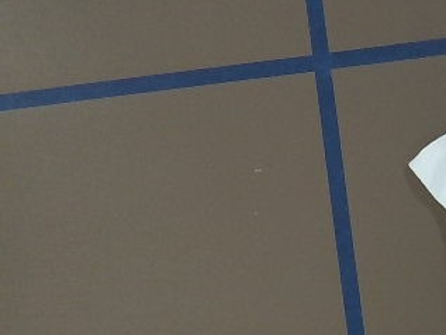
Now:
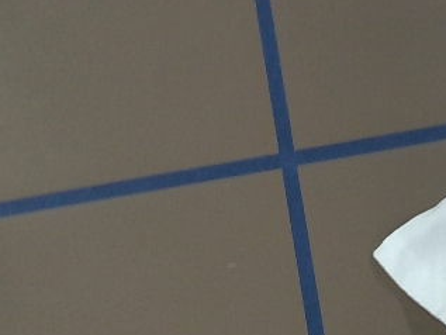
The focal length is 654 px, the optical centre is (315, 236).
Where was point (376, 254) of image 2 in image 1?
[411, 164]
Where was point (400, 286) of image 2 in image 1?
[436, 200]
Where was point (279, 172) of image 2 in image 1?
[311, 75]
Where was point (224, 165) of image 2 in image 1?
[254, 64]
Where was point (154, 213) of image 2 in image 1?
[177, 112]
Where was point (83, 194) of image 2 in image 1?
[102, 89]
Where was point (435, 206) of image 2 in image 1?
out of view
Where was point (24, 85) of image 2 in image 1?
out of view
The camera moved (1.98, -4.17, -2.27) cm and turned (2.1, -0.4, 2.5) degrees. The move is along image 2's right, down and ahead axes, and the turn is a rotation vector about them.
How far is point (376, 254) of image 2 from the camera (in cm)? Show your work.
Match in image 1: (411, 164)
Lens distortion: small
With the camera's turn undone = (411, 164) rotated by (-2.1, 0.4, -2.5) degrees = (413, 184)
Disparity in y = 184 - 254 = -70 px
Pixels from centre = 184 - 236 = -52 px
Depth = (focal length * move down - pixels from centre * move ahead) / disparity = (654 * (-4.17) - (-52) * (-2.27)) / (-70) = (-2727.18 - 118.04) / (-70) = -2845.22 / (-70) = 40.6 cm
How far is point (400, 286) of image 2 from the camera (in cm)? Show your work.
Match in image 1: (436, 200)
Lens distortion: small
With the camera's turn undone = (436, 200) rotated by (-2.1, 0.4, -2.5) degrees = (439, 219)
Disparity in y = 219 - 286 = -67 px
Pixels from centre = 219 - 236 = -17 px
Depth = (focal length * move down - pixels from centre * move ahead) / disparity = (654 * (-4.17) - (-17) * (-2.27)) / (-67) = (-2727.18 - 38.59) / (-67) = -2765.77 / (-67) = 41.3 cm
